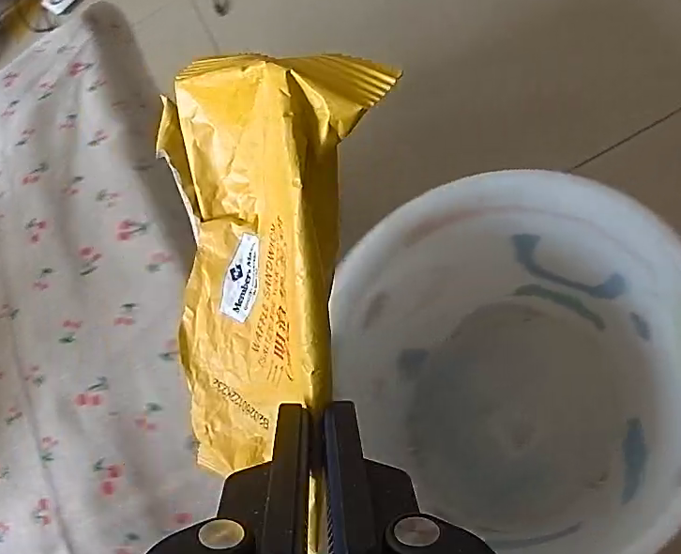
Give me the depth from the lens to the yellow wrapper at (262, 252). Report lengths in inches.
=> 4.9 in
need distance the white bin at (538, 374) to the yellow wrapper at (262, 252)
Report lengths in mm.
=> 291 mm
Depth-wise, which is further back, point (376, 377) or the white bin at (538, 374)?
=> the white bin at (538, 374)
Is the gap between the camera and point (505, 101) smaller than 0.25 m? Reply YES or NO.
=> NO
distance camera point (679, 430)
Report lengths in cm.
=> 22.5 cm
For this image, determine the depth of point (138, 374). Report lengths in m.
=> 0.256 m
